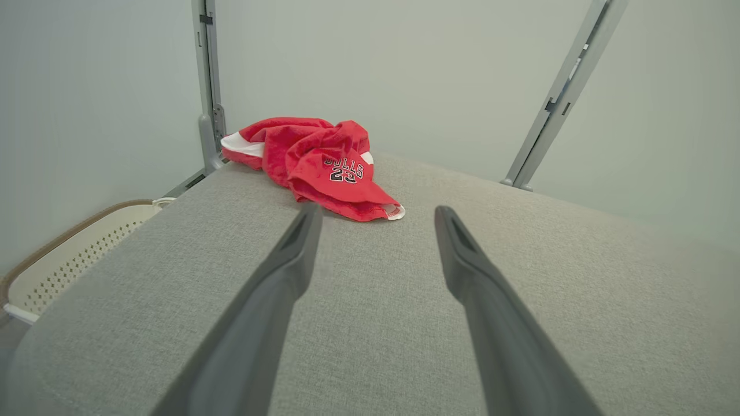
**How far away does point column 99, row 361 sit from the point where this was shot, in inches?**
7.7

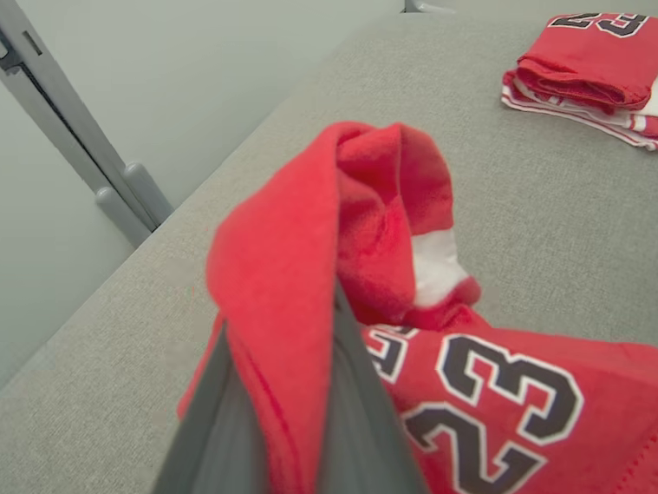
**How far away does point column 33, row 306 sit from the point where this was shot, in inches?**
26.0

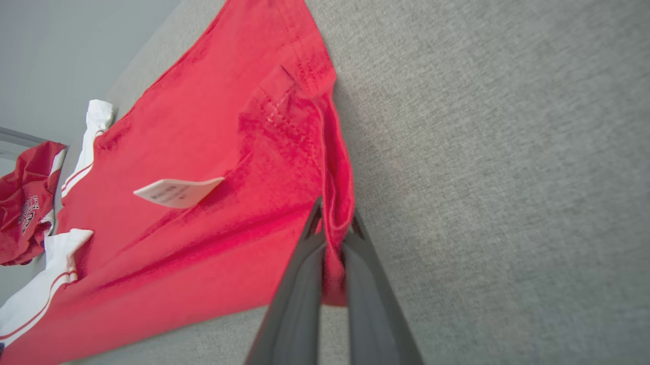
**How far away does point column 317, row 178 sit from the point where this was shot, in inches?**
5.1

